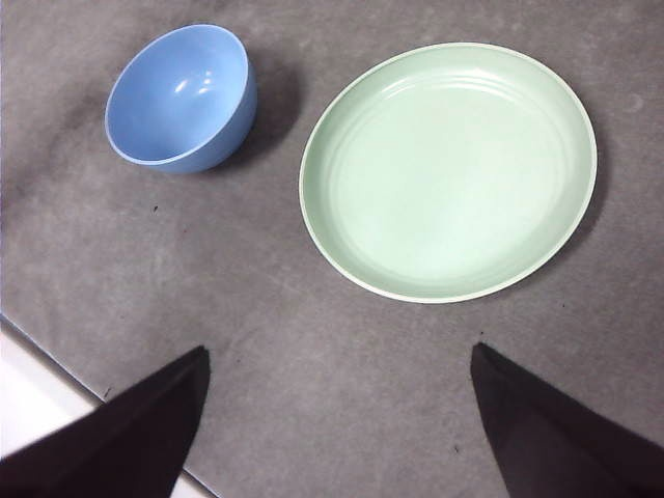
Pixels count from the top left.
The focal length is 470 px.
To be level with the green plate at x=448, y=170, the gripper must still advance 23.5 centimetres.
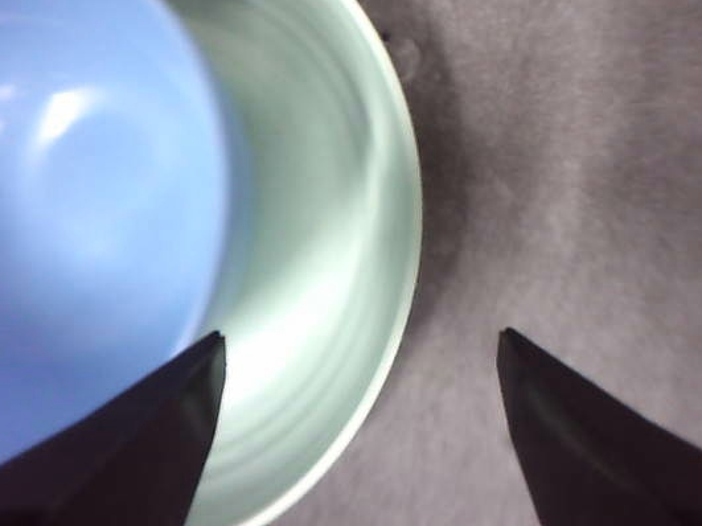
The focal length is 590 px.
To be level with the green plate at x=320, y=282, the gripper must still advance 5.9 centimetres.
